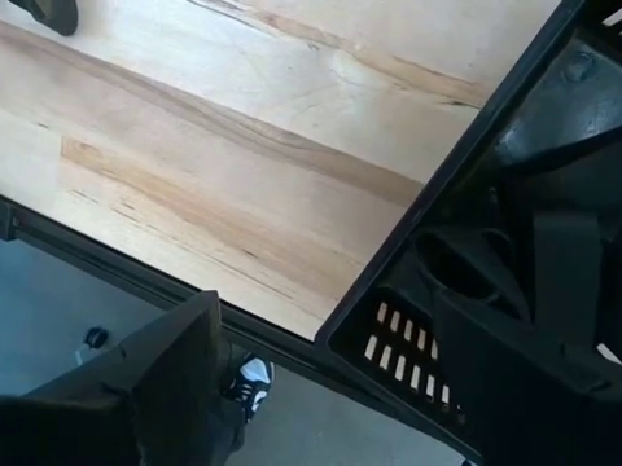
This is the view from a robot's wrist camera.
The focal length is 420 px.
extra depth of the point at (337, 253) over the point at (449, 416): 40 mm
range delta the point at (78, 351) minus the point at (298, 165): 1159 mm
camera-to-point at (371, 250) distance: 197 mm
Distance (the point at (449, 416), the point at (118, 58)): 216 mm
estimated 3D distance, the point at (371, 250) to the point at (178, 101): 116 mm
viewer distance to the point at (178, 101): 198 mm
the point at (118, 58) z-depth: 199 mm
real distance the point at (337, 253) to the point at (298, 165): 45 mm
